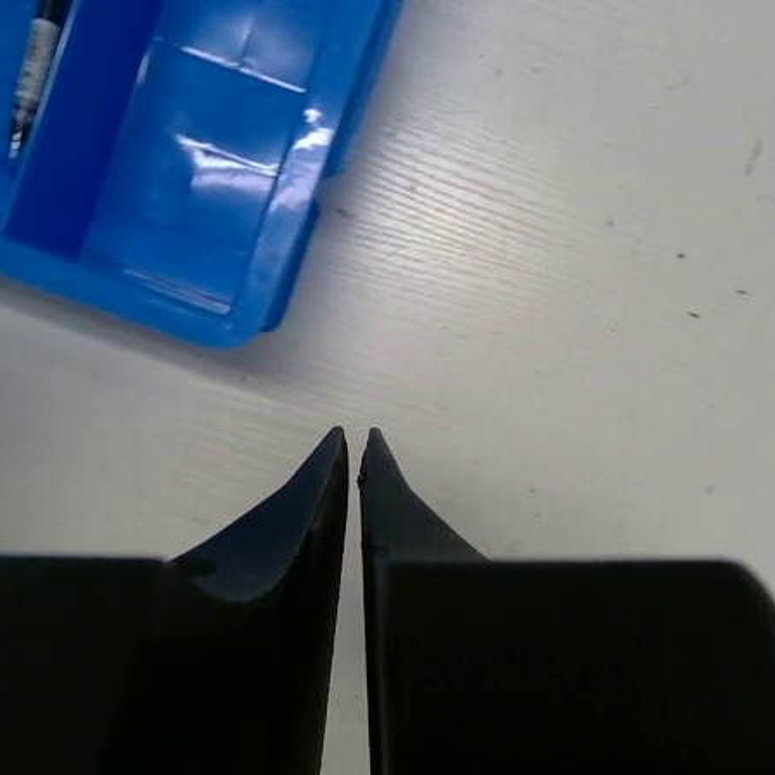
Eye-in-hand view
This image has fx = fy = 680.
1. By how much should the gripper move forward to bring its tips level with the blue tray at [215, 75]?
0.176 meters
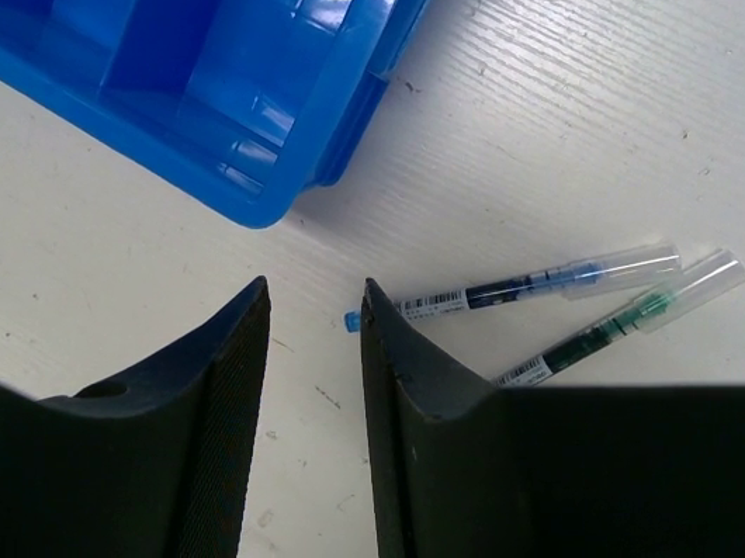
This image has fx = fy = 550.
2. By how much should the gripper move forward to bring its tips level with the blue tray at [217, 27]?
0.146 meters
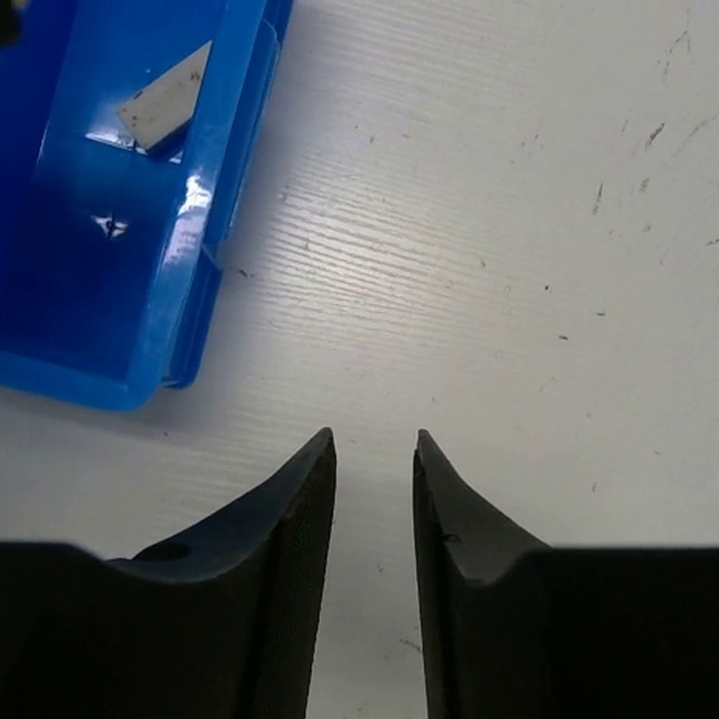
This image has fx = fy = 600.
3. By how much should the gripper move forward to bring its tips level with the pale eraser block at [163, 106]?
0.161 meters
